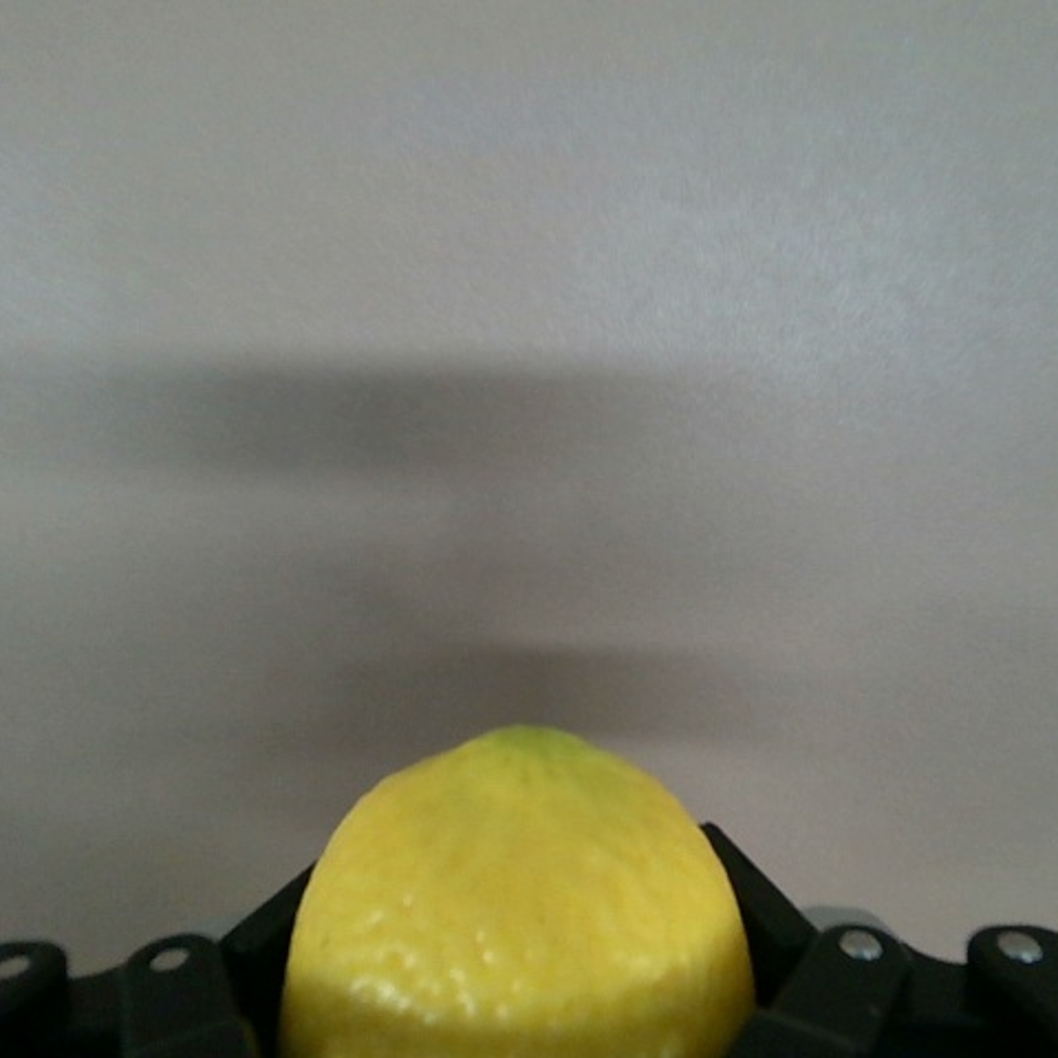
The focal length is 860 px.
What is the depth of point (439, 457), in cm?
24.2
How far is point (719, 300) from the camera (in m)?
0.232
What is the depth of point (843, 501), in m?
0.243
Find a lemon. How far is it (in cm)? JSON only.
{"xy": [519, 898], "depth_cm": 9.8}
